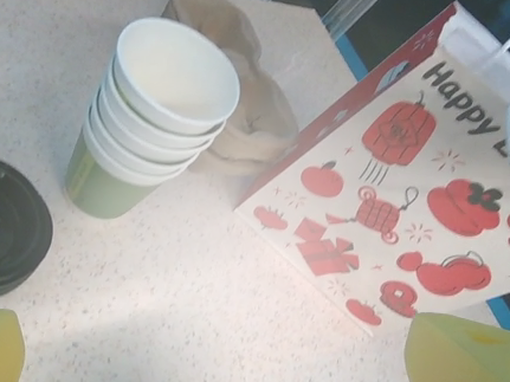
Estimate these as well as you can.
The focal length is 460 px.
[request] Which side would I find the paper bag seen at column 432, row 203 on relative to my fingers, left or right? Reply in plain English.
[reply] To line up with the paper bag seen at column 432, row 203, the gripper must shift right.
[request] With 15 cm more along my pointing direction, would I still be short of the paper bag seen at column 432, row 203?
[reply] yes
